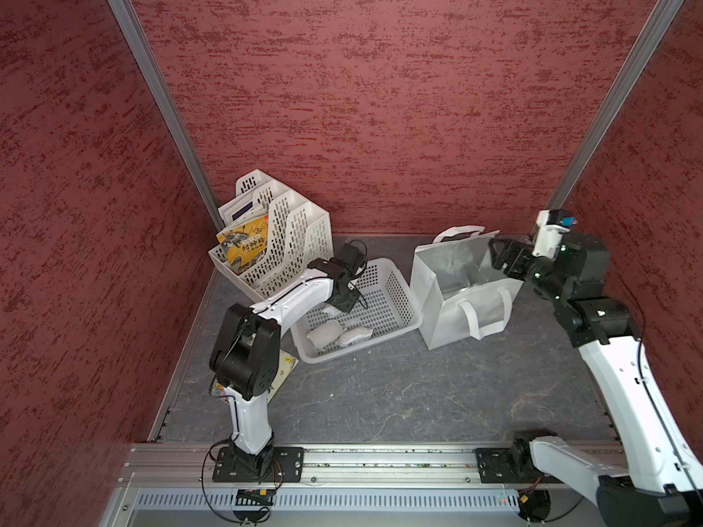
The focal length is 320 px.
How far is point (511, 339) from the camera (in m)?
0.970
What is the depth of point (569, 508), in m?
0.702
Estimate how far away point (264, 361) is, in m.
0.488
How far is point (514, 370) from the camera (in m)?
0.914
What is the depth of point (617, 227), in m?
0.872
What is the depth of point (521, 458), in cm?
66.7
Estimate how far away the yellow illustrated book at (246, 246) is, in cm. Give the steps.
Endpoints: (223, 256), (268, 237)
Real span ≈ 14.2 cm
Span in the image = √((268 − 223)² + (256 − 237)²) = 49 px
Depth = focal length × real span ÷ span in the image = 320 × 14.2 ÷ 49 = 92.7 cm
